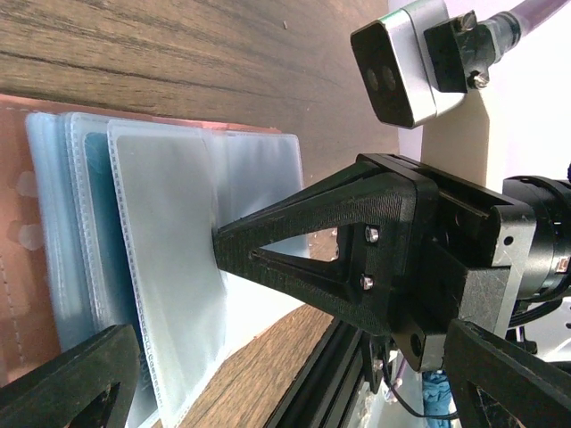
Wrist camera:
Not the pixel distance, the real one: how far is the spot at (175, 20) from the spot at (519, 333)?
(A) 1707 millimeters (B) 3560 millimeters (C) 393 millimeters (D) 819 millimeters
(C) 393 millimeters
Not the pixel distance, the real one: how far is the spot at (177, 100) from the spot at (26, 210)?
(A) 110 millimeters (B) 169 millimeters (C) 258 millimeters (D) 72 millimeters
(D) 72 millimeters
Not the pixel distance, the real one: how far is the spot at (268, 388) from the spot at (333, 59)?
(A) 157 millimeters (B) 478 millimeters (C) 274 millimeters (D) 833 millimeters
(C) 274 millimeters
